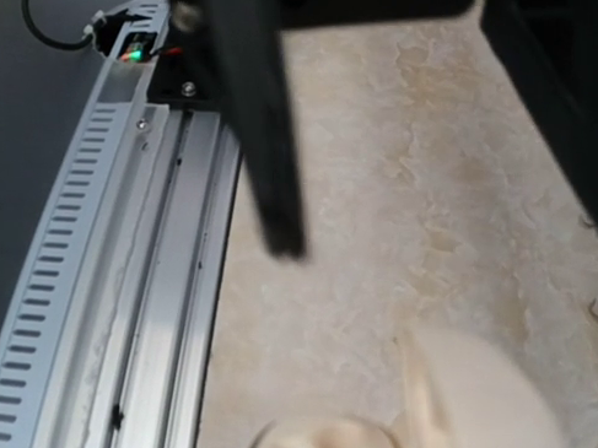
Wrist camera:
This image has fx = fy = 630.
So how far away from us is the spot at (565, 108) in this picture? [cm] No need to be exact. Tell me briefly. -> Maybe 10 cm.
is the camera less than 20 cm away from the spot at (199, 185) -> no
Say the depth of the spot at (122, 242). [cm] No need to be exact. Tell me briefly. -> Depth: 40 cm.
Is it the spot at (246, 69) or the spot at (400, 235) that's farther from the camera? Tell me briefly. -> The spot at (400, 235) lies farther out.
Looking at this photo, what's the depth of the spot at (524, 361)? [cm] No need to be exact. Tell me briefly. -> 35 cm.
how far away is the spot at (113, 336) from the camera in this shot
[cm] No need to be exact. Tell me briefly. -> Looks like 36 cm.
